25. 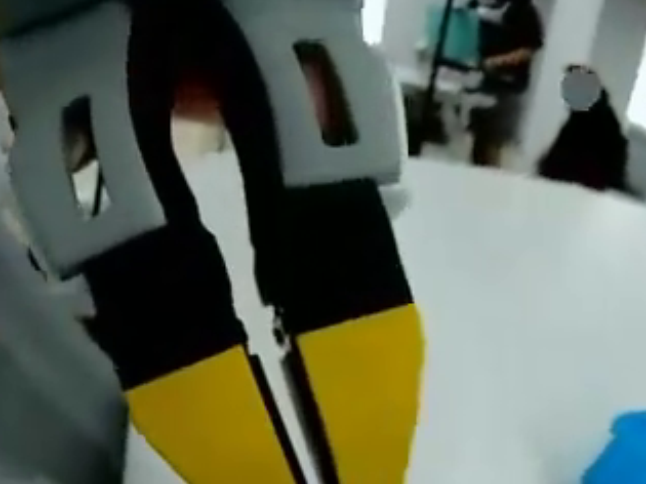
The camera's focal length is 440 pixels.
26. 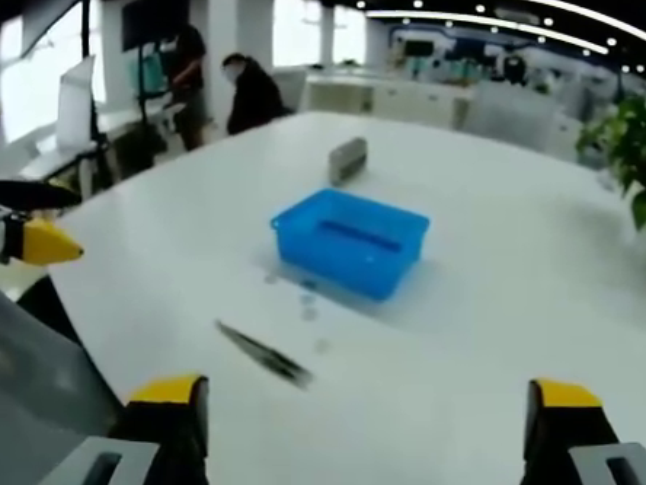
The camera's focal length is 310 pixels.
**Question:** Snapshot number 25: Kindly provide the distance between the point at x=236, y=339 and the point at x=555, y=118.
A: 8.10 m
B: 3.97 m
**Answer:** B

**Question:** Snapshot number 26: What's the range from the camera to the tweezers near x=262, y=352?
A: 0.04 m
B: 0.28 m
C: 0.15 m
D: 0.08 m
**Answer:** B

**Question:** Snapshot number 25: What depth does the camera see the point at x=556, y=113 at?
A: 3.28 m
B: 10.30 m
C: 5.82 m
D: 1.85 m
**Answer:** A

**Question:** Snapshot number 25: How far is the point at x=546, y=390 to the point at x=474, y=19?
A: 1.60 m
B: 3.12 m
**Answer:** A

